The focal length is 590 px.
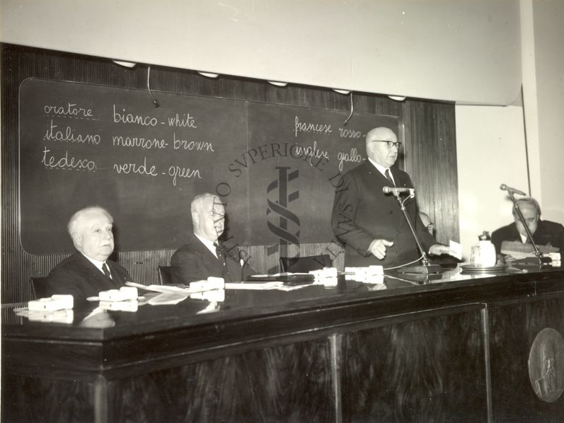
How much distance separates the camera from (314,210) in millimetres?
4762

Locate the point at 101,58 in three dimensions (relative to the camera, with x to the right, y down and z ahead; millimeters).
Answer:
(-1153, -979, 3766)

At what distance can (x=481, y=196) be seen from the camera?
5725 mm

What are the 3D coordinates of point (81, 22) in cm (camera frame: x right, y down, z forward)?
(-113, -107, 332)

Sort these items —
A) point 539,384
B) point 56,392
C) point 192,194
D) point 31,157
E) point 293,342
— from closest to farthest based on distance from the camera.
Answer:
1. point 56,392
2. point 293,342
3. point 539,384
4. point 31,157
5. point 192,194

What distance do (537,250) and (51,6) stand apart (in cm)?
300

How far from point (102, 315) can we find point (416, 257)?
7.22 ft

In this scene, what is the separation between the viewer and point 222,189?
14.0ft

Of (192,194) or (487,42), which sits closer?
(192,194)

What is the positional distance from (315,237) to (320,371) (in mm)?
2757

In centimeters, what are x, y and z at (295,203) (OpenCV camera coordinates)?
(11, -6, 465)

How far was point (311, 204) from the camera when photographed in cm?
474

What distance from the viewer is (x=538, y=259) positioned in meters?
3.29

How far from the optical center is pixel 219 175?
423cm

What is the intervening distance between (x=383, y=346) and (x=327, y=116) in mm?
2934

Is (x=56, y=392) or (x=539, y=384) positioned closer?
(x=56, y=392)

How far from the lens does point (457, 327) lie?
2486 mm

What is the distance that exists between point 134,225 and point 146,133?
620 millimetres

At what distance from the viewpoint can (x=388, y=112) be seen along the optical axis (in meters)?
5.20

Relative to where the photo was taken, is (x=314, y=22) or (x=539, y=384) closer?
(x=539, y=384)

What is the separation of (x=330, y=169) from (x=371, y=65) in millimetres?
896

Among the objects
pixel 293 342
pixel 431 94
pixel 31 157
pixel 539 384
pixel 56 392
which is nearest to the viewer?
pixel 56 392

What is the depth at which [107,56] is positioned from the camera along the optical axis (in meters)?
3.45
